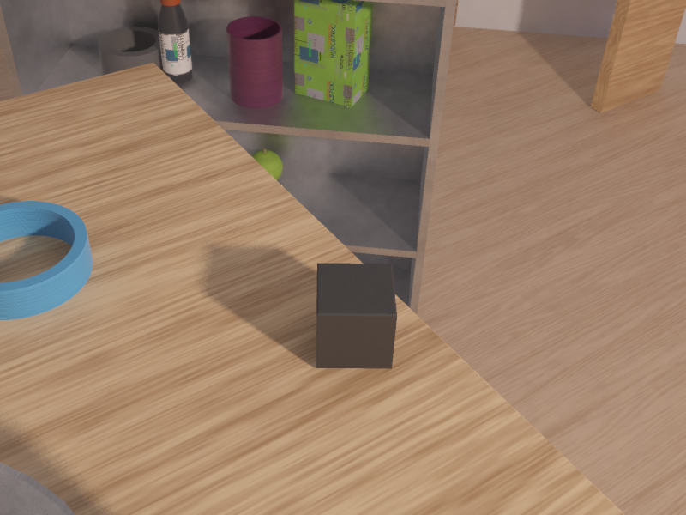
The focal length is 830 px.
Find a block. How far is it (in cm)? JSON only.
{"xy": [355, 316], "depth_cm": 46.4}
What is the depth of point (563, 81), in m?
2.298
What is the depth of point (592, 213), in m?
1.833
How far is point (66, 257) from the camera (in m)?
0.525
